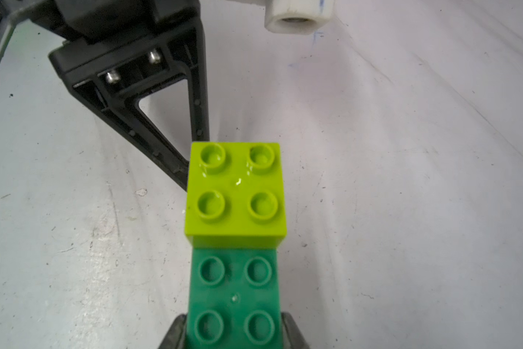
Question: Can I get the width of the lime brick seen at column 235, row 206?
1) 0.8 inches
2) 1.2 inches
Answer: 2) 1.2 inches

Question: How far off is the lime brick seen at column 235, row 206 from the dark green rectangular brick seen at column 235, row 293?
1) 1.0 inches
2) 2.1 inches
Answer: 1) 1.0 inches

